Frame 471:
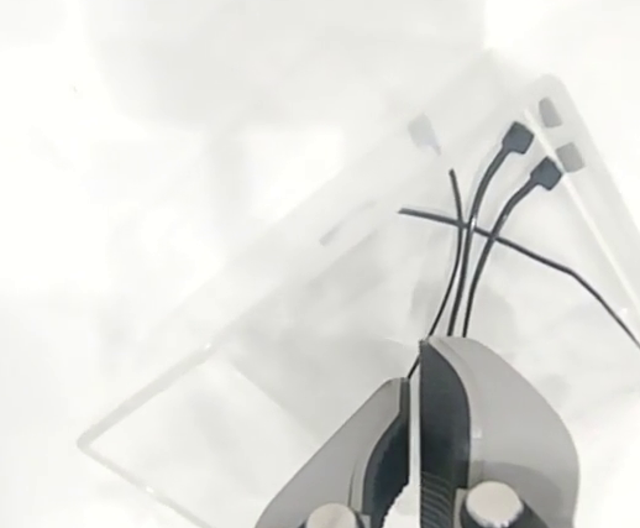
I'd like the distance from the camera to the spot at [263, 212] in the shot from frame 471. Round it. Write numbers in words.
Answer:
Twelve centimetres
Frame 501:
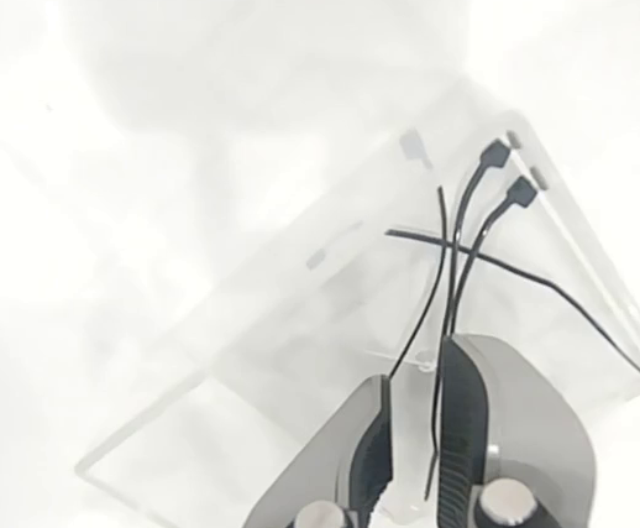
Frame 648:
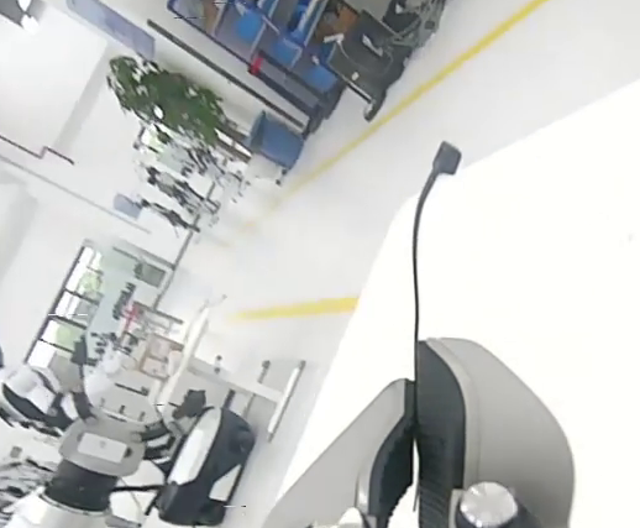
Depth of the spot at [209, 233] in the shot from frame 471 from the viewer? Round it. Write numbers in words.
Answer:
Thirteen centimetres
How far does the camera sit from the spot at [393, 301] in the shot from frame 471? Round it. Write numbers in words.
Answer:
Thirteen centimetres
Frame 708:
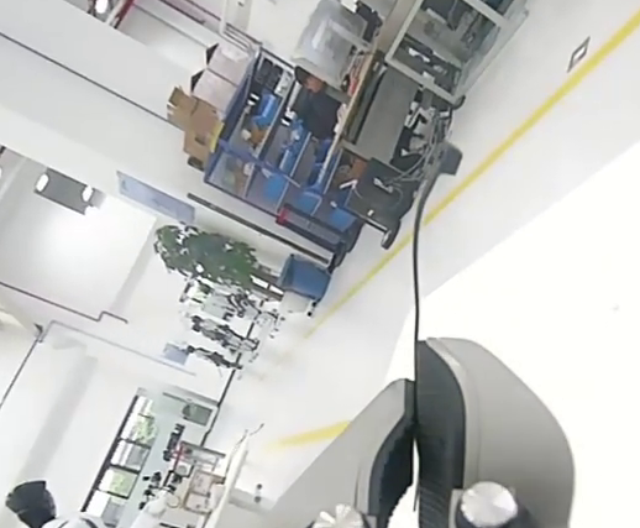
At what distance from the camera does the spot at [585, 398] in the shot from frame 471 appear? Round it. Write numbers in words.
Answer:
Thirteen centimetres
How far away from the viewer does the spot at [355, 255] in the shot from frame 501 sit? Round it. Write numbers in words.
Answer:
Twelve centimetres
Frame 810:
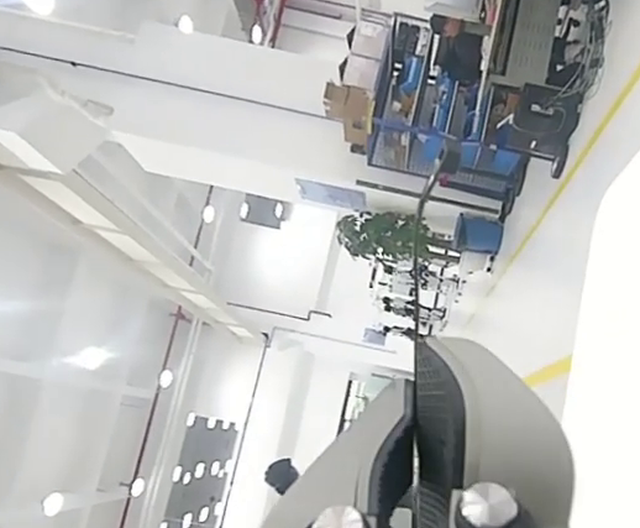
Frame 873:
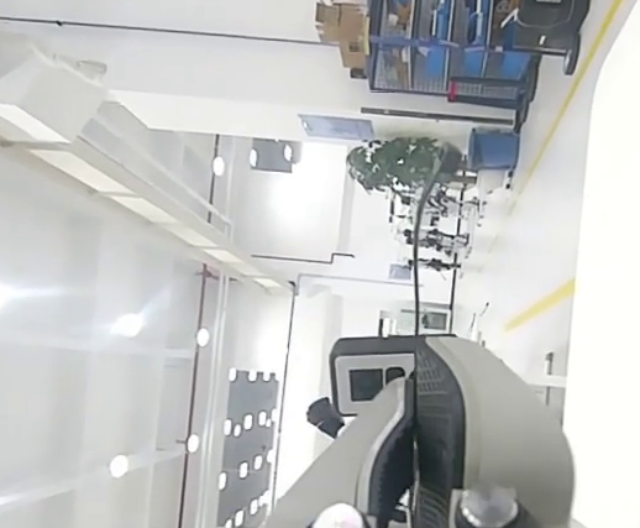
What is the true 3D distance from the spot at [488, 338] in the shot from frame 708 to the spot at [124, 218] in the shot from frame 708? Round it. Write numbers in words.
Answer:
Seven hundred thirty-eight centimetres
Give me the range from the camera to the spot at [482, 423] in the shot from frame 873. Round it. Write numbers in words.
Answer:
Nine centimetres
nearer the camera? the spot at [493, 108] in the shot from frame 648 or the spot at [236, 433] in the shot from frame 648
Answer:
The spot at [493, 108] in the shot from frame 648
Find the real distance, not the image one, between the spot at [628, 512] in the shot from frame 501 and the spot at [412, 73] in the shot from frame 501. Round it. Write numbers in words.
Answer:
Fourteen centimetres
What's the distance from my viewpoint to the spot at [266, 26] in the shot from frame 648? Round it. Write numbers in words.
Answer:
Four hundred seventy-two centimetres
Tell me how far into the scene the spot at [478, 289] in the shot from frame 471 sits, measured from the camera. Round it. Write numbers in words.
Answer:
Twelve centimetres
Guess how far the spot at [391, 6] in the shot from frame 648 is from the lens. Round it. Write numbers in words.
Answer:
Four hundred nine centimetres
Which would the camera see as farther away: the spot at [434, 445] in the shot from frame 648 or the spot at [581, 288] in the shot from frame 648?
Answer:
The spot at [581, 288] in the shot from frame 648
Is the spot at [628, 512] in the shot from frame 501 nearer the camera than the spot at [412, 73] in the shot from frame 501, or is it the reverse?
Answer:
The spot at [412, 73] in the shot from frame 501
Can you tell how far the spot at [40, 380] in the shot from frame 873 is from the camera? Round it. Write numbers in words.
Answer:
Five hundred eighty-three centimetres
